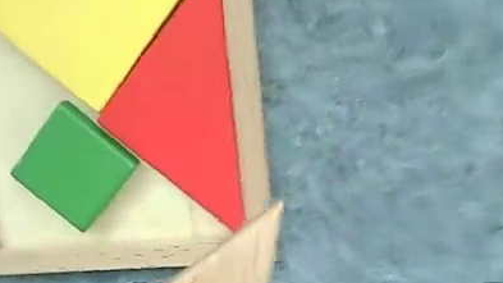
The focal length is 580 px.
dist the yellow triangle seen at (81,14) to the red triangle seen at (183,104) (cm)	4.6
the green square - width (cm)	3.6
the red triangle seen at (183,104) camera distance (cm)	20.1
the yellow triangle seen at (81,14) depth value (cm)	19.7
